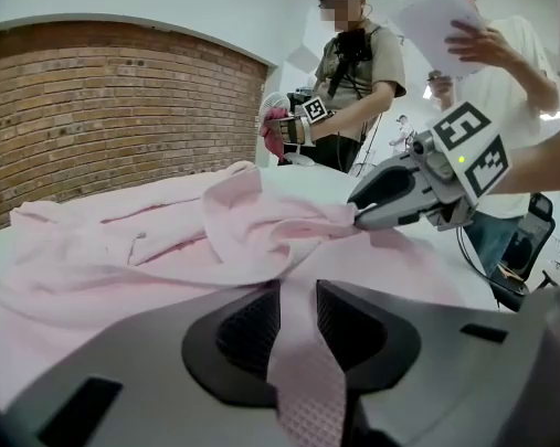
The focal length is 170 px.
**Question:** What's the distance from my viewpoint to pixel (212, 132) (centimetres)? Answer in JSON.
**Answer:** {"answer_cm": 123.3}

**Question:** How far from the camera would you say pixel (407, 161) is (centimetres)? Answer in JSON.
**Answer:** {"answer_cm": 16.9}

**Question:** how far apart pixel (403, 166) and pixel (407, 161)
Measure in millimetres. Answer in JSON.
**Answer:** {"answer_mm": 9}

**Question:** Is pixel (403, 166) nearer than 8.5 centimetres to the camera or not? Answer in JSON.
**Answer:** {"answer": false}

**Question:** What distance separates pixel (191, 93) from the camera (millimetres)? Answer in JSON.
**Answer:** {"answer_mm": 933}

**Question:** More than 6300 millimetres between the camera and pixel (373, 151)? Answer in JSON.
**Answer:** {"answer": false}

